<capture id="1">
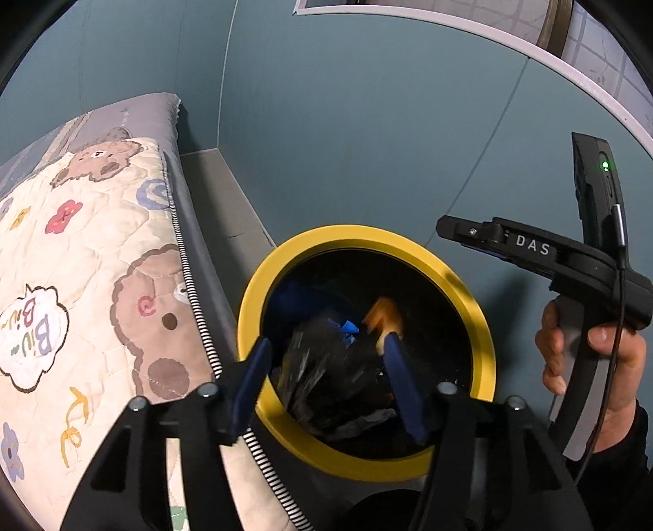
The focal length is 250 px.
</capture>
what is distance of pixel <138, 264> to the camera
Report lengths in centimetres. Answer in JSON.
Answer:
{"estimate_cm": 22.3}
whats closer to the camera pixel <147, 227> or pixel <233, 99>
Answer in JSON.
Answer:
{"estimate": "pixel <147, 227>"}
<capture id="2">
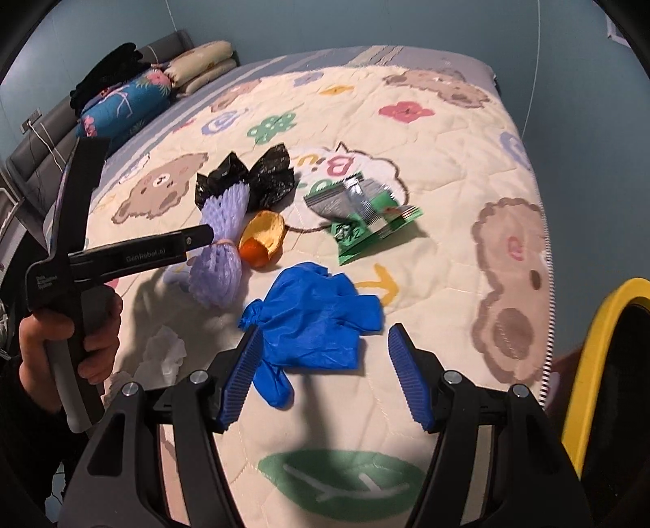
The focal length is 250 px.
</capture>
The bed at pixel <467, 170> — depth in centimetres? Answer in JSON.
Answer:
{"estimate_cm": 23.2}
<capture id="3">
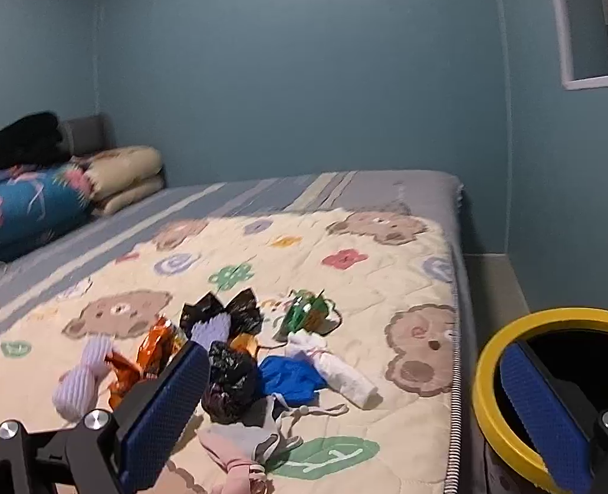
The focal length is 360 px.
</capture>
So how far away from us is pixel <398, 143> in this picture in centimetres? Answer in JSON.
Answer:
{"estimate_cm": 175.1}
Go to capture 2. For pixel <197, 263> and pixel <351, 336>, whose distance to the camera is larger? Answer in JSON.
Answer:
{"estimate": "pixel <197, 263>"}
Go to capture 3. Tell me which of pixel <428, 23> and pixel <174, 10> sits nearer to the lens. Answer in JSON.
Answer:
{"estimate": "pixel <428, 23>"}
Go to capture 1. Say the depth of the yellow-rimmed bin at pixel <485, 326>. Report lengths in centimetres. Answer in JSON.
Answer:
{"estimate_cm": 25.1}
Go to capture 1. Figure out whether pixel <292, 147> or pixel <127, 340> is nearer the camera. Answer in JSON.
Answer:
{"estimate": "pixel <127, 340>"}
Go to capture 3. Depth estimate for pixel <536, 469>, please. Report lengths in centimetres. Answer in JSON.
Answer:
{"estimate_cm": 19.4}
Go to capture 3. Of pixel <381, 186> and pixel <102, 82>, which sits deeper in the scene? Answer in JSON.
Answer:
{"estimate": "pixel <102, 82>"}
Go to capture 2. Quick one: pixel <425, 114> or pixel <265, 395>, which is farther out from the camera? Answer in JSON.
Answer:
{"estimate": "pixel <425, 114>"}
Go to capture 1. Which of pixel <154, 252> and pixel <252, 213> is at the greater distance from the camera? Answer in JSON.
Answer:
{"estimate": "pixel <252, 213>"}
